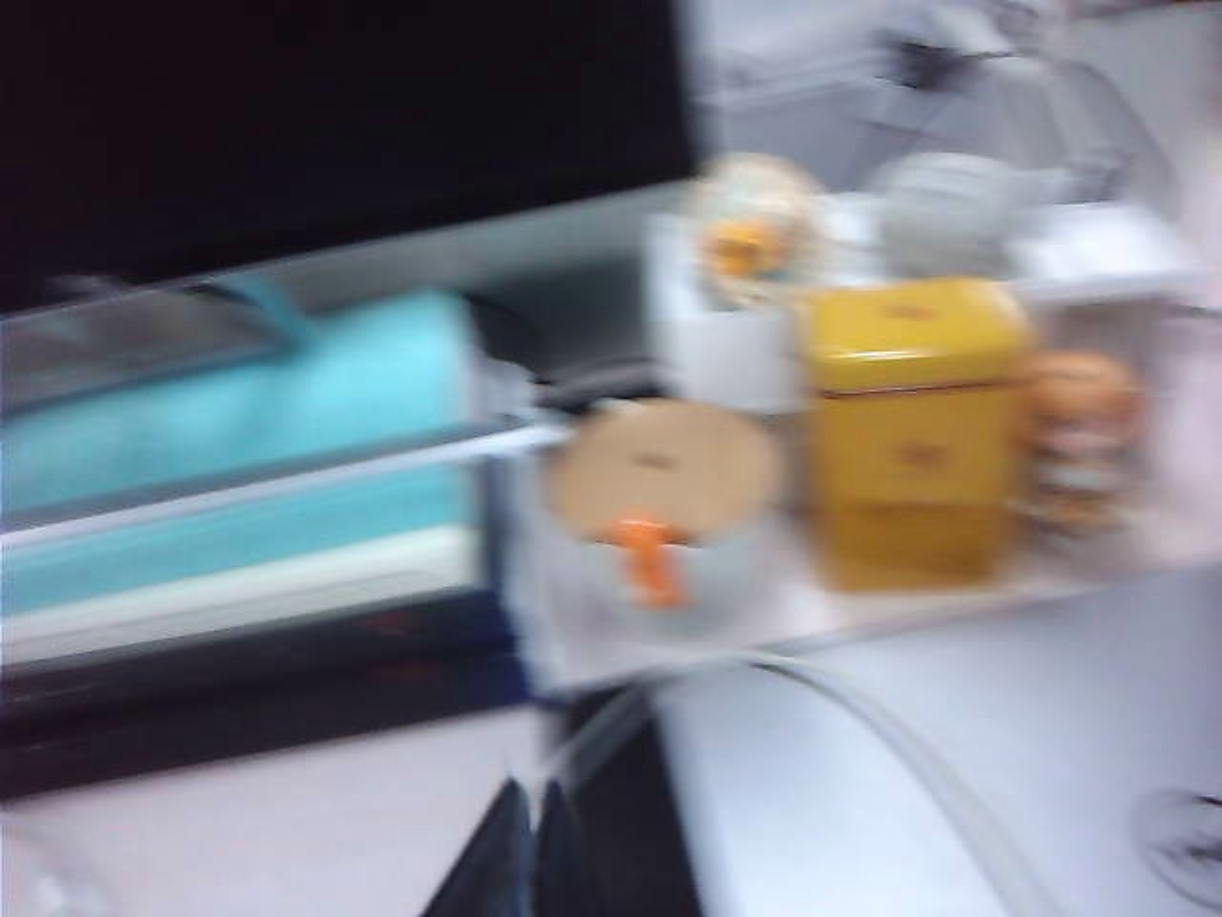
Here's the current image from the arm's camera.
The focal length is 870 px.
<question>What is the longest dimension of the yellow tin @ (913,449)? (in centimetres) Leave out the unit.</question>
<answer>14.1</answer>
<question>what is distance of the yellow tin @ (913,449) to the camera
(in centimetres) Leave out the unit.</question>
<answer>36.3</answer>
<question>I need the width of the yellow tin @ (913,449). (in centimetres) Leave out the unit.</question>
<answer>7.9</answer>
